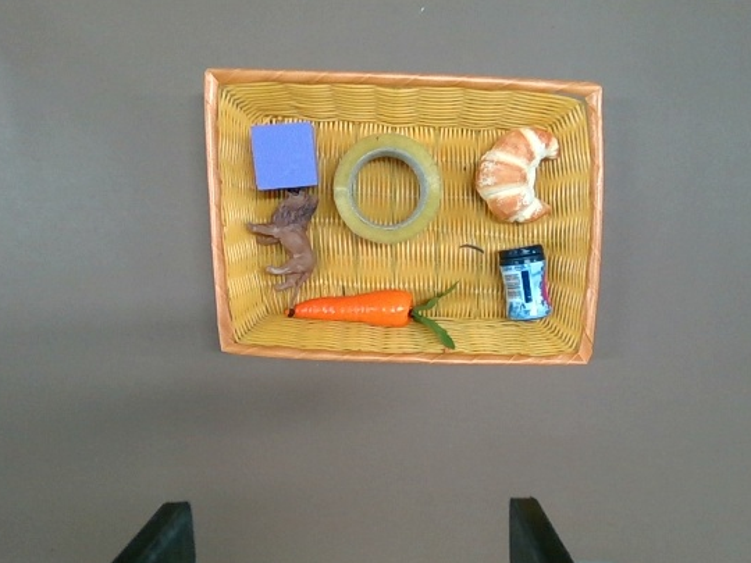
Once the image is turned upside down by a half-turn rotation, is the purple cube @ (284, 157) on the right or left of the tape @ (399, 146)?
Right.
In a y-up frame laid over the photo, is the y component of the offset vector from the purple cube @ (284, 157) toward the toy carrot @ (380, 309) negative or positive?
Negative.
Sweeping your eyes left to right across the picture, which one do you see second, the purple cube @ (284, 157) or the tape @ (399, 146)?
The tape.
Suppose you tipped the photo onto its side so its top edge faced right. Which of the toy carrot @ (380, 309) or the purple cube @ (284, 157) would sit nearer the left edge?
The toy carrot.
